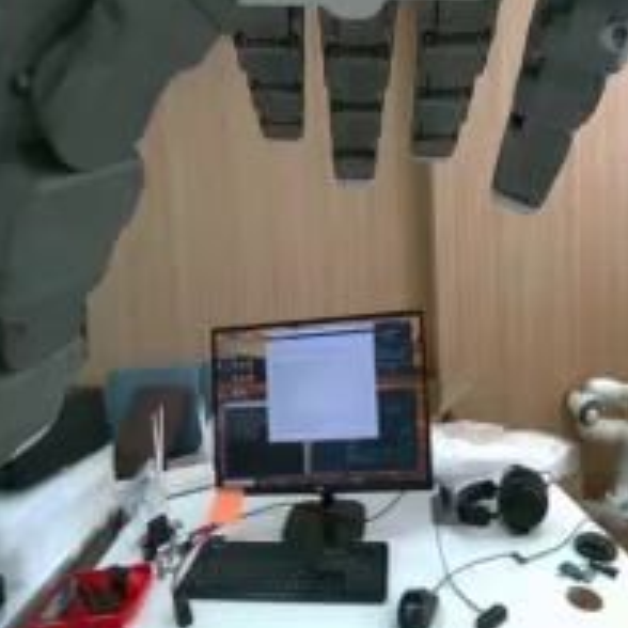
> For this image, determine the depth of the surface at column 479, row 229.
246 cm.
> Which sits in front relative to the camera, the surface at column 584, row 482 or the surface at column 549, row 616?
The surface at column 549, row 616.
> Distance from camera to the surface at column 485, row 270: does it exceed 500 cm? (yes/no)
No.
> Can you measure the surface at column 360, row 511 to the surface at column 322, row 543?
14 cm.
